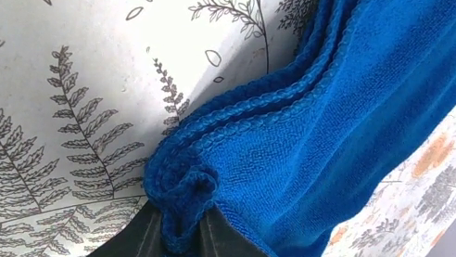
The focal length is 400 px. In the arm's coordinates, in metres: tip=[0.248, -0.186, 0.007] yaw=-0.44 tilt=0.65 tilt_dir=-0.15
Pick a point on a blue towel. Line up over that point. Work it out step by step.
Blue towel: pixel (367, 90)
Going straight down, the gripper lands at: (171, 193)
Error right in the picture ≈ 0.094 m
Error up in the picture ≈ 0.019 m
Picture right, in the arm's axes = (cos(yaw), sin(yaw)) = (cos(-0.44), sin(-0.44)) = (0.905, -0.426)
Picture up, in the arm's axes = (-sin(yaw), cos(yaw)) = (0.426, 0.905)
Move = error right × picture right + error up × picture up = 0.094 × (0.905, -0.426) + 0.019 × (0.426, 0.905) = (0.093, -0.023) m
Goal = tip + move = (0.248, -0.186) + (0.093, -0.023) = (0.341, -0.209) m
Length of the move = √(0.093² + (-0.023)²) = 0.096 m
Lined up before the move (within 0.02 m)? 0.096 ≥ 0.02, so no
